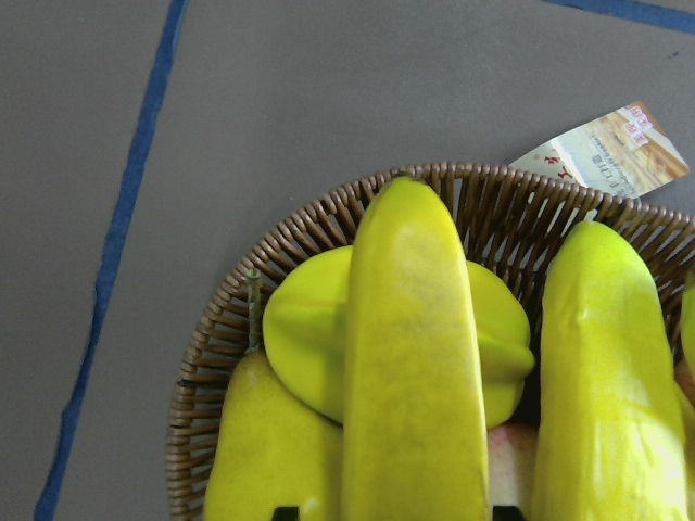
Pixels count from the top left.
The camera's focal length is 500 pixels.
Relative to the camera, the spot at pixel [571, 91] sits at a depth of 9.6 in.
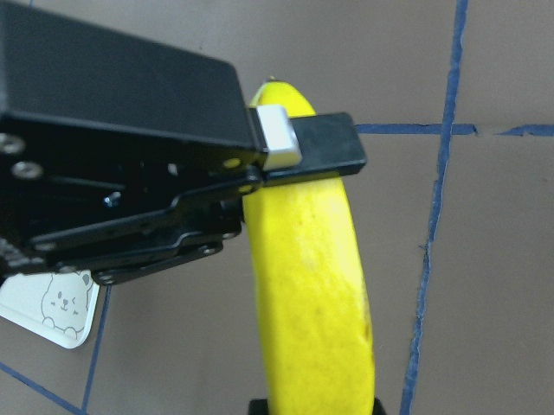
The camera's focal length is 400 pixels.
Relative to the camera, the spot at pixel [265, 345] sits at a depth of 4.9 in.
